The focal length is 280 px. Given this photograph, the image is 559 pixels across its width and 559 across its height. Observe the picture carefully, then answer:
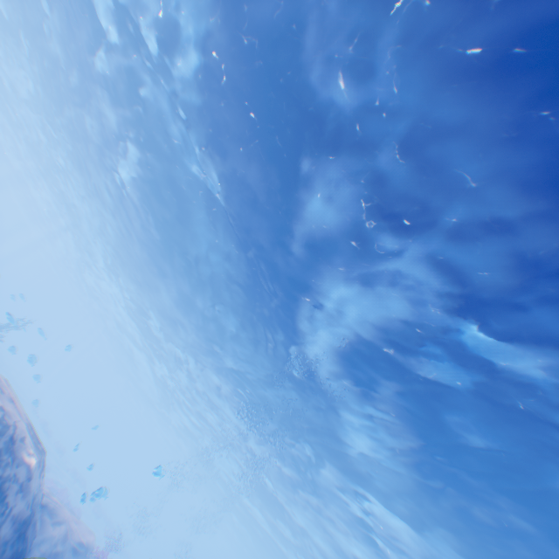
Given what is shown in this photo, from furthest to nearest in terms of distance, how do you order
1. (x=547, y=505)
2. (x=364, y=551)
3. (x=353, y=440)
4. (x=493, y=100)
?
(x=364, y=551) → (x=353, y=440) → (x=547, y=505) → (x=493, y=100)

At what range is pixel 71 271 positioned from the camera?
171 ft

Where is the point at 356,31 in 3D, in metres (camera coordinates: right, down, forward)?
(2.02, -6.48, 7.31)

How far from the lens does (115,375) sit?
71.5 m

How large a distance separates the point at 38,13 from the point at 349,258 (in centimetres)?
2671

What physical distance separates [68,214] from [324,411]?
39.1m

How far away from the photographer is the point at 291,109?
943 centimetres

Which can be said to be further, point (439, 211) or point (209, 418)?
point (209, 418)

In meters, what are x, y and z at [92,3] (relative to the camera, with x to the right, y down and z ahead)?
(-9.66, -14.20, 14.41)

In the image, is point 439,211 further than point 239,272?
No

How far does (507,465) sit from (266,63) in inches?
623

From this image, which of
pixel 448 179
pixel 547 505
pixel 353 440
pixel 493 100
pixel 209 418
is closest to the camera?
pixel 493 100

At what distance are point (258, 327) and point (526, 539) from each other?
45.1 feet

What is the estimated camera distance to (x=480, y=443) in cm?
980

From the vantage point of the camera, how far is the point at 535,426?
8.35m

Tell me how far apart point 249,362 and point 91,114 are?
20582 mm

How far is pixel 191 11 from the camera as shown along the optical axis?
34.4ft

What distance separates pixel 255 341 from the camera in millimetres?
17375

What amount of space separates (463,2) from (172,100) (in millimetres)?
11956

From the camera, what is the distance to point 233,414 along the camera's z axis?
25297mm

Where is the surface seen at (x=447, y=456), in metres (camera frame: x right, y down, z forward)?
(6.63, 6.97, 11.02)

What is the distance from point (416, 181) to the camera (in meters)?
7.81

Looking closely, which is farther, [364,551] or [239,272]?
[364,551]
